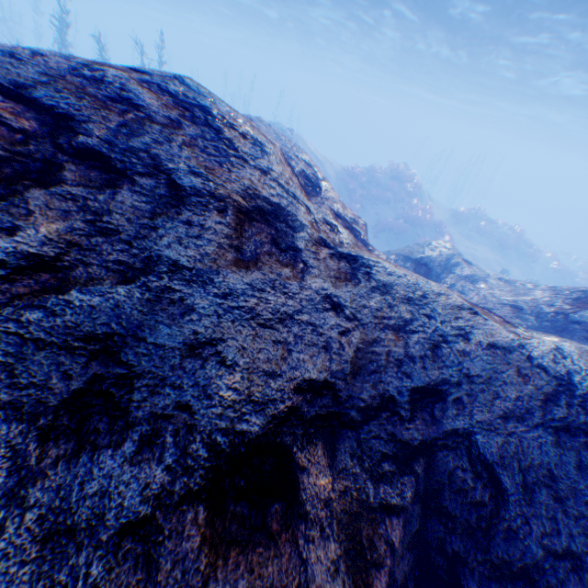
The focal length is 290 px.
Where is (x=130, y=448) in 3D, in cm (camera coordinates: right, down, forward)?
(-89, 84, 160)

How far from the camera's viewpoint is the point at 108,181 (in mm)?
2047

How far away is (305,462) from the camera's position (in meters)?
2.07

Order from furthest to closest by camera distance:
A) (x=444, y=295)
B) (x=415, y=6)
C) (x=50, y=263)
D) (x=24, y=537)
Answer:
(x=415, y=6) → (x=444, y=295) → (x=50, y=263) → (x=24, y=537)

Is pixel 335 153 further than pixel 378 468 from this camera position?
Yes

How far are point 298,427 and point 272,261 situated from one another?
51.7 inches

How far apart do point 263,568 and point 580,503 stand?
2576mm

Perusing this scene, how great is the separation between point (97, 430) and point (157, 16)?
7026cm

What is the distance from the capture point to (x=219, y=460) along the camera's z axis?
170cm

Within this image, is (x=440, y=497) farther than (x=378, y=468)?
Yes

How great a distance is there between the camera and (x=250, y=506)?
173 centimetres

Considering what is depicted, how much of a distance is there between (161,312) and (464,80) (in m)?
38.5

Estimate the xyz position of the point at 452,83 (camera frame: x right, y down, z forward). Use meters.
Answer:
(16.82, -22.38, 31.20)

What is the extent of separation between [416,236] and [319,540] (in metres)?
21.3

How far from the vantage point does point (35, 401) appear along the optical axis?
1.49m

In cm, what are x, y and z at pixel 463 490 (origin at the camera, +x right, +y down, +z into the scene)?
(141, 163, 244)

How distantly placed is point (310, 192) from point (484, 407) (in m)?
4.12

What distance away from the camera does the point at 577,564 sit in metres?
2.22

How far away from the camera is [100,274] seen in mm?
1739

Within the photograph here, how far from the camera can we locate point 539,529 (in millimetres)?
2301

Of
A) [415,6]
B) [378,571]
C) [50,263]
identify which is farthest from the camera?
[415,6]

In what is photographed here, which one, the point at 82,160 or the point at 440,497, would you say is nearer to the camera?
the point at 82,160

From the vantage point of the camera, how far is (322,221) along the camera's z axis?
10.9ft
